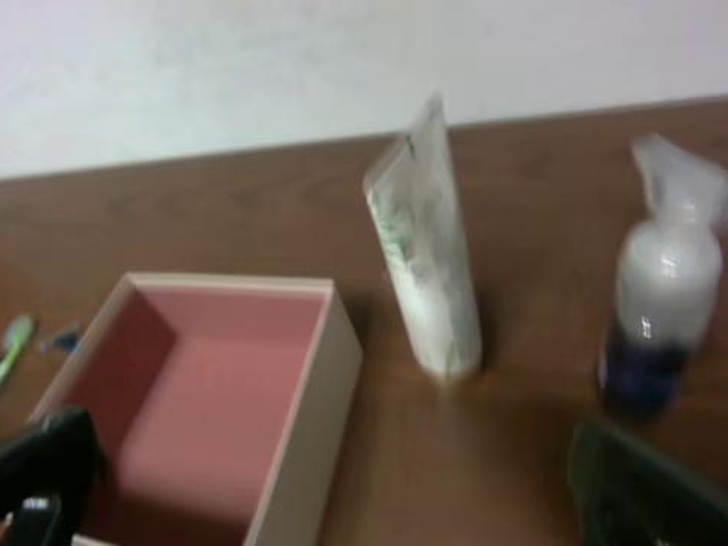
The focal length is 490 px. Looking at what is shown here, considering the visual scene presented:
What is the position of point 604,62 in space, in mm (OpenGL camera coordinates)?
(240, 211, -509)

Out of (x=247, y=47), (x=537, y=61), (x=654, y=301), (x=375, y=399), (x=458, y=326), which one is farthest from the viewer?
(x=247, y=47)

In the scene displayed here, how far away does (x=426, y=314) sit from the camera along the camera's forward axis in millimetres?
299

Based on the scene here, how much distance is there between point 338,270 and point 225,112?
0.30 meters

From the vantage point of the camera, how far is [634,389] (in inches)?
12.06

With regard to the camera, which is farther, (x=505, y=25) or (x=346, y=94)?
(x=346, y=94)

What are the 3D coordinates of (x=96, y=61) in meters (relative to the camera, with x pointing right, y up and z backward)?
(-0.341, 0.270, -0.597)

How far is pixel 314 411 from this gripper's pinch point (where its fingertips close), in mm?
224

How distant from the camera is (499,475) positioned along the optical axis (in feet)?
1.06

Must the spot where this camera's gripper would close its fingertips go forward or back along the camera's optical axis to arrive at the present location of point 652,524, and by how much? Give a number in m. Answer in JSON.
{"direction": "back", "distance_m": 0.020}

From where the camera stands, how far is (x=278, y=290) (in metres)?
0.36

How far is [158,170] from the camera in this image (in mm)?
687

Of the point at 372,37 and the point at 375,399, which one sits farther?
the point at 372,37

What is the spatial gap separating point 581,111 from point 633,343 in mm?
361

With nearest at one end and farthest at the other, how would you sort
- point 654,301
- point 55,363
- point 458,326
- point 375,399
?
point 654,301, point 458,326, point 375,399, point 55,363

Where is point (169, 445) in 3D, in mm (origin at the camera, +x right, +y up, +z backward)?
(-158, -140, -388)

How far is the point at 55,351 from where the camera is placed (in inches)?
19.26

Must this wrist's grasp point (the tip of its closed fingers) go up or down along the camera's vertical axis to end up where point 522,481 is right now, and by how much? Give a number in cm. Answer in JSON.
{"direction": "down", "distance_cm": 9.8}

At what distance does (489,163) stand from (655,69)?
7.11 inches

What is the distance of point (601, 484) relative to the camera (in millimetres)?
86

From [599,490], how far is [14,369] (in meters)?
0.57

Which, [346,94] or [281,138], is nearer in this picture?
[346,94]

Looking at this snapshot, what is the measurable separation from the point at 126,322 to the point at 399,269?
25.6 cm

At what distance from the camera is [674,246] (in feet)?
0.81

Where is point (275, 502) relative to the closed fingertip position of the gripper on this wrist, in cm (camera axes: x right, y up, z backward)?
(-4.0, -8.9, -16.7)

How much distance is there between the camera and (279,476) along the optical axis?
0.869 feet

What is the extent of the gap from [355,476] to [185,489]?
13.1cm
